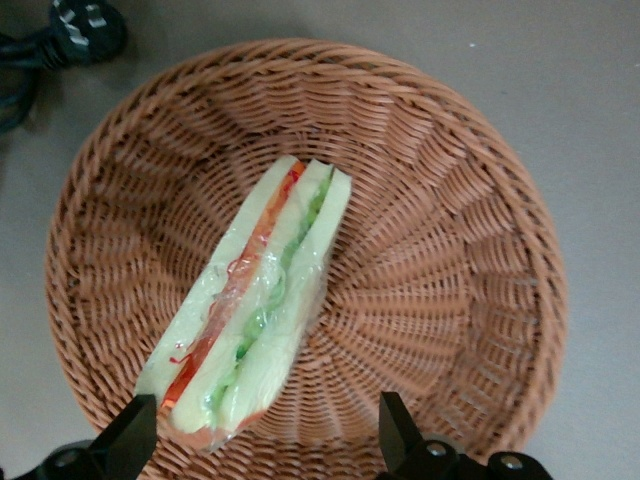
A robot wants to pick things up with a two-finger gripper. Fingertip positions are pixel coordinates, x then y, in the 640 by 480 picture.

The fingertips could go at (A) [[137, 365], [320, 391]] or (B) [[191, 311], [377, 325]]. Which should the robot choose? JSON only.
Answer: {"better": "A", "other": "finger_hits_object"}

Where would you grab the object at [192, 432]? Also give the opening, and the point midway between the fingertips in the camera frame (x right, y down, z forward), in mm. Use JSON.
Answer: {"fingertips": [[154, 313], [289, 409]], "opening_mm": 74, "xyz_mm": [-45, 52, 174]}

